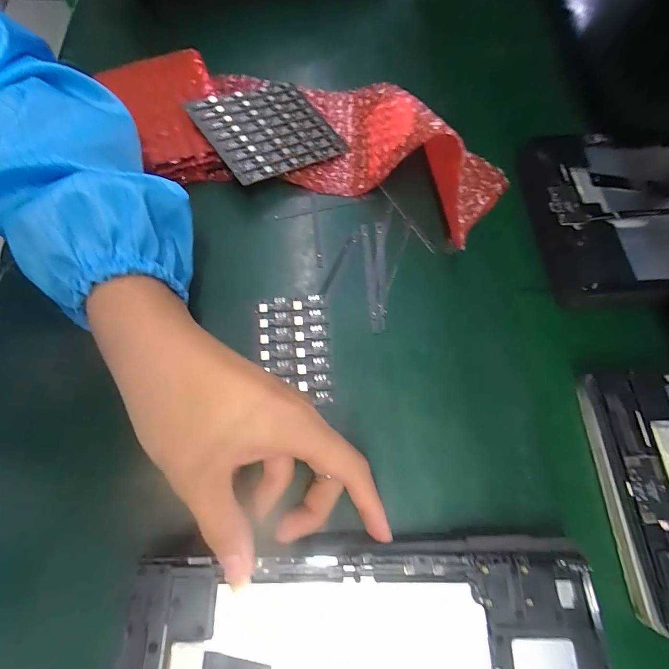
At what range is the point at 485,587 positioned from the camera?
19.6 cm

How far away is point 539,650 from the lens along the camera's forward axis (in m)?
0.19

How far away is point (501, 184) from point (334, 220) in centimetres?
14.9

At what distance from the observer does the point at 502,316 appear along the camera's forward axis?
289 millimetres

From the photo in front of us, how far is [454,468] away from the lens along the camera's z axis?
0.24 m

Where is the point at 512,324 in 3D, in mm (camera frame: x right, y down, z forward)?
(138, -8, 286)

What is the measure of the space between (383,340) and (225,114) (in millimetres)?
230

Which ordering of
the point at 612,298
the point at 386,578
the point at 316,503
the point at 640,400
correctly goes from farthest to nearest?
the point at 612,298, the point at 640,400, the point at 316,503, the point at 386,578

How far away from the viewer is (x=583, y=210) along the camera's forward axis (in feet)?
0.97

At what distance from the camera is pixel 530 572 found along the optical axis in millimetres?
198

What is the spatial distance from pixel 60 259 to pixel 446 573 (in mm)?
255

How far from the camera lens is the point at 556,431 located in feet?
0.84

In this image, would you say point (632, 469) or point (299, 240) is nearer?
point (632, 469)

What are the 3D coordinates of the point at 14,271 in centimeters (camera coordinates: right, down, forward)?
(-22.8, -4.5, 26.3)

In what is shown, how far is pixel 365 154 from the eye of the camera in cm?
31.4

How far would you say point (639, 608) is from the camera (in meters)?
0.22

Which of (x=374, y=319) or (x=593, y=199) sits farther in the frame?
(x=593, y=199)

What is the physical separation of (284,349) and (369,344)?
0.201 ft

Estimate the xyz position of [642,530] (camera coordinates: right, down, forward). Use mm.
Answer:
(183, 116, 219)

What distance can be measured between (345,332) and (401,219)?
11.2cm

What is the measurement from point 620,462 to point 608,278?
0.14 meters

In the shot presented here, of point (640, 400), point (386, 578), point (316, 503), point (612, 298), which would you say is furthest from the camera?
point (612, 298)

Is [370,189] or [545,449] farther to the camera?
[370,189]
